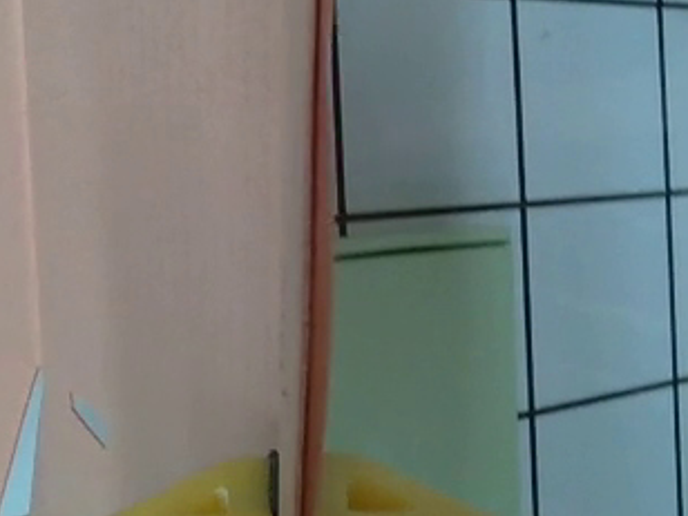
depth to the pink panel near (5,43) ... 17 cm
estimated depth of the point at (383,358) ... 34 cm
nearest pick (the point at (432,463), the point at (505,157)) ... the point at (432,463)
